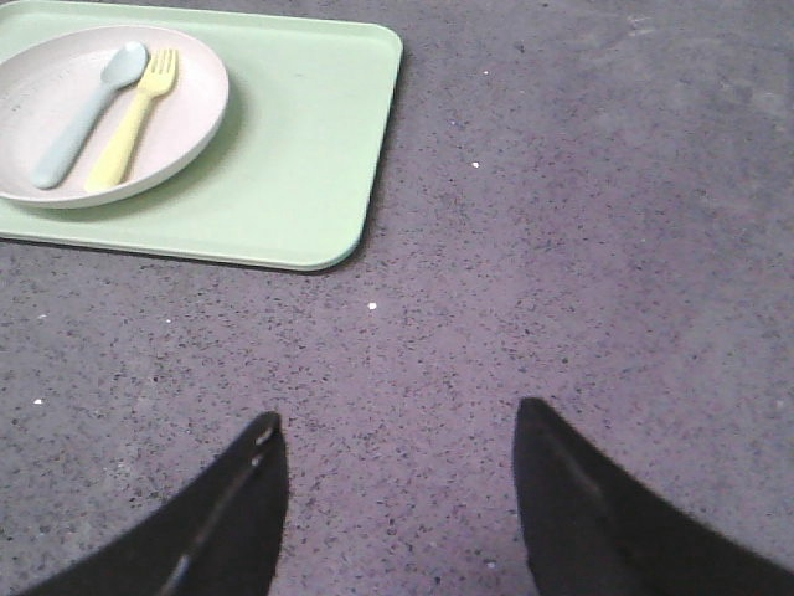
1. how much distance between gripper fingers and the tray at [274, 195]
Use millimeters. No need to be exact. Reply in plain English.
Around 340 millimetres, I'd say.
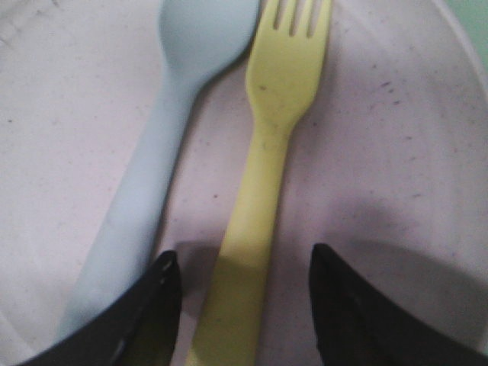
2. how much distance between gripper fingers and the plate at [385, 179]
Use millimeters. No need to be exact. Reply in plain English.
Around 61 millimetres, I'd say.
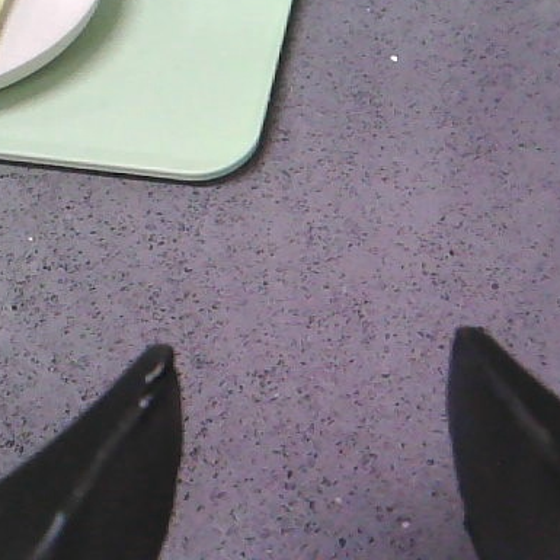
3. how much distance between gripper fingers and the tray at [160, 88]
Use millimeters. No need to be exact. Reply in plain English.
Around 342 millimetres, I'd say.
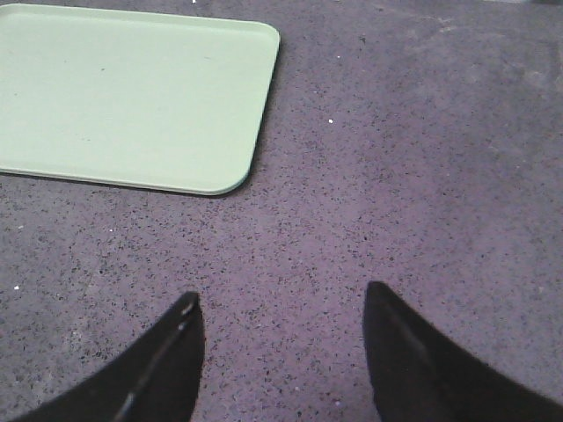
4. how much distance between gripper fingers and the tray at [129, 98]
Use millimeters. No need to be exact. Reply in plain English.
Around 413 millimetres, I'd say.
